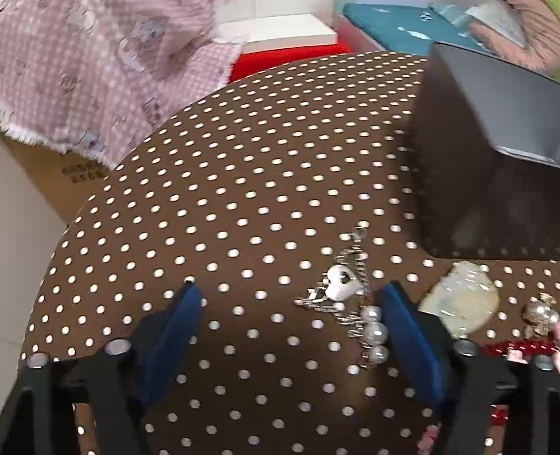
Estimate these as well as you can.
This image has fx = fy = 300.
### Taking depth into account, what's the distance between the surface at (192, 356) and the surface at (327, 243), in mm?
78mm

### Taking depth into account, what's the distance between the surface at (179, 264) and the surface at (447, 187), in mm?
126mm

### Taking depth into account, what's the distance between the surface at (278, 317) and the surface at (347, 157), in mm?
100mm

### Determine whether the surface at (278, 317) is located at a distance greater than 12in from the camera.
no

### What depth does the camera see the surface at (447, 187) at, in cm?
11.9cm

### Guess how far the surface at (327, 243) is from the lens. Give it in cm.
13.8cm

